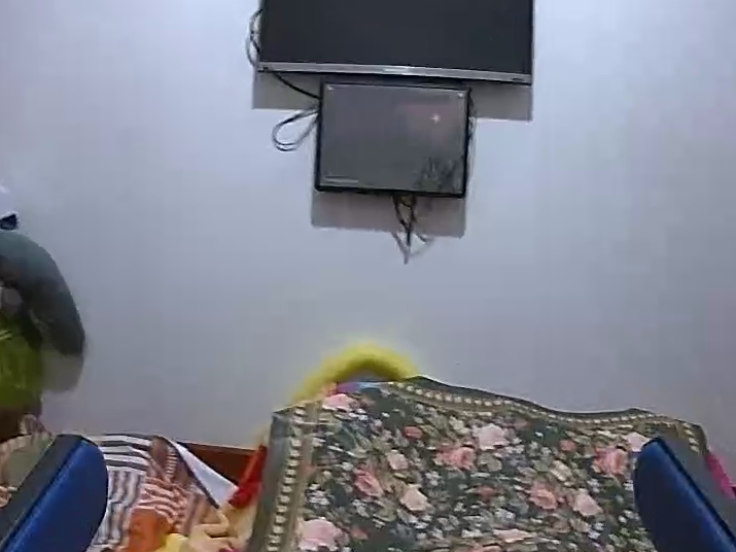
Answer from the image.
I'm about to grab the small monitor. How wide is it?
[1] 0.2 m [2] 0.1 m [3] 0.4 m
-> 3
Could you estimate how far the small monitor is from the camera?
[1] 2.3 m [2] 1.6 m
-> 2
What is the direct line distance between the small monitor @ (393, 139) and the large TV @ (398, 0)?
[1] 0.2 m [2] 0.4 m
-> 2
